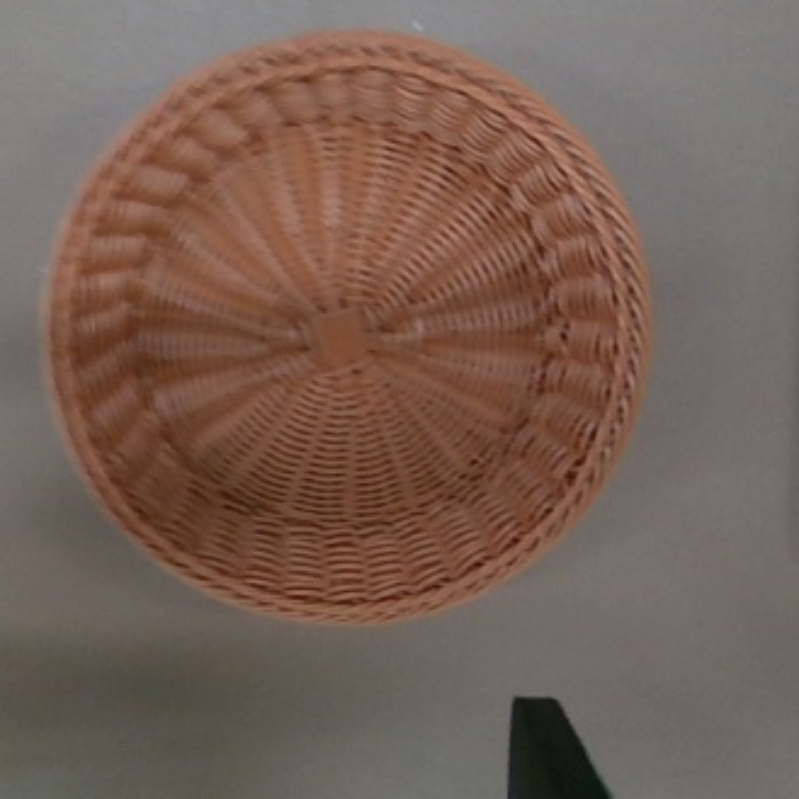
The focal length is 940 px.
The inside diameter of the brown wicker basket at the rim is 273 mm.
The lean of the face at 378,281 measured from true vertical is 89 degrees.
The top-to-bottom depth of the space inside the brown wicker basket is 48 mm.
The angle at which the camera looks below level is 73 degrees.
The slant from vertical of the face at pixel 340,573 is 35 degrees.
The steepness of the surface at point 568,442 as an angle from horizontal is 58 degrees.
